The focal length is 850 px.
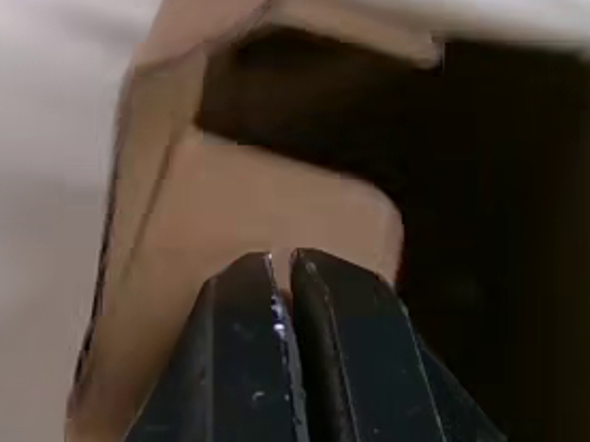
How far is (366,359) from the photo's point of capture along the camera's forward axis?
69 millimetres

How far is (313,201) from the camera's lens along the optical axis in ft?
0.375

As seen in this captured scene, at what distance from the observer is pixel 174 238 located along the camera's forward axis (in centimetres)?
9.8

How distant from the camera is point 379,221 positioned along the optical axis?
4.64 inches

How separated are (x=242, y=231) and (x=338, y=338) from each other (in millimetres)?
35

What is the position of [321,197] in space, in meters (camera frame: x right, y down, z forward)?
(0.003, -0.003, 0.116)

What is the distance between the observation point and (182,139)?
0.345 feet

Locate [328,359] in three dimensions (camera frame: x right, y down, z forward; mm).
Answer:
(3, 11, 70)

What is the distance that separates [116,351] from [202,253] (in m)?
0.015

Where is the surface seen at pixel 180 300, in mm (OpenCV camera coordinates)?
(-13, 9, 96)

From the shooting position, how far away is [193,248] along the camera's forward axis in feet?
0.325

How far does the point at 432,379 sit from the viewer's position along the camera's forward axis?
0.069 meters

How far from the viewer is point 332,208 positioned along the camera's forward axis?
0.378 feet

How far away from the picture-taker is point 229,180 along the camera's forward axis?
0.107 meters
